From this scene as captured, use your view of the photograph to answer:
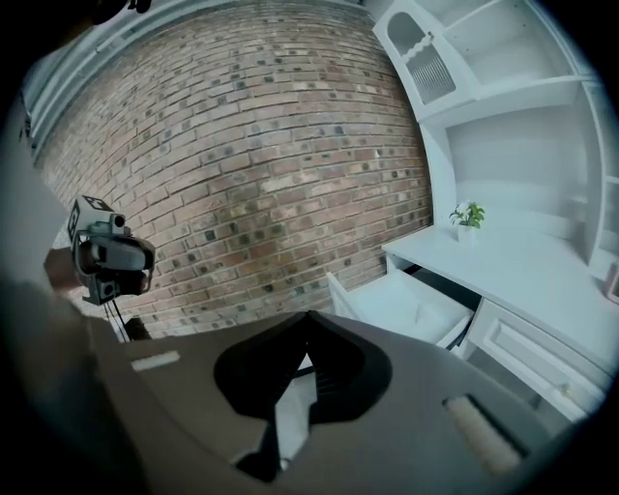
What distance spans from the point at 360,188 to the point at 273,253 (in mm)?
476

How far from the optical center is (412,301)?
1.503 ft

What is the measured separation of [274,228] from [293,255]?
0.458 feet

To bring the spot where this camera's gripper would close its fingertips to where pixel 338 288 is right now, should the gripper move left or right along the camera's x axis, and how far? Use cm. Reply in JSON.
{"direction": "right", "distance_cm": 9.3}

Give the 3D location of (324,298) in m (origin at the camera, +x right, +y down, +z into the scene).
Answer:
(0.071, 0.274, 0.704)

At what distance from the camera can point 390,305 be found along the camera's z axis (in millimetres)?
481

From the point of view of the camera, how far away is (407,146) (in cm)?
61.8

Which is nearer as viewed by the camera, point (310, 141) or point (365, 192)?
point (310, 141)

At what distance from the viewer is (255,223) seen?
54.5cm

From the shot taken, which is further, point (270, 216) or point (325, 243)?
point (325, 243)

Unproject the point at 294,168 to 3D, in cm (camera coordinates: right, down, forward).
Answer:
(-6.2, -29.2, 53.0)

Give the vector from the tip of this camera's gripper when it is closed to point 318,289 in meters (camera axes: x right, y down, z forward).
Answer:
(0.047, 0.167, 0.577)

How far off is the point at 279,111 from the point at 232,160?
0.271m

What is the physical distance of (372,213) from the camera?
2.157ft

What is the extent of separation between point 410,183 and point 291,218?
0.669 metres

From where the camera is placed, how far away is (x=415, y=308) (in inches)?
16.22

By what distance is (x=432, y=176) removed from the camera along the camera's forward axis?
21.19 inches

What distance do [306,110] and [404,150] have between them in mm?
540

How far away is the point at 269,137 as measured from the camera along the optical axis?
0.477 metres

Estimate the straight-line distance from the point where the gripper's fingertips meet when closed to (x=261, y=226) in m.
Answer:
0.498

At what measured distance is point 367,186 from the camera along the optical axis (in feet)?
2.029

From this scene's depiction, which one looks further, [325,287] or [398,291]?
[325,287]

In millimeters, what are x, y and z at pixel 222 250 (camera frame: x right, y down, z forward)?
(-352, 29, 538)

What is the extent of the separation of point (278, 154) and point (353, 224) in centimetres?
43.4

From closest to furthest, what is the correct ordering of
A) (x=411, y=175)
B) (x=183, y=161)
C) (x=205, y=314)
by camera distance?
(x=183, y=161) → (x=205, y=314) → (x=411, y=175)

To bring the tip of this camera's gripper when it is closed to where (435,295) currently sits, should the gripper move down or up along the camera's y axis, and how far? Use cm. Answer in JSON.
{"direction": "down", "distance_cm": 12.1}

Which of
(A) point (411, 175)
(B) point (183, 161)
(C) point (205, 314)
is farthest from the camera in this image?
(A) point (411, 175)
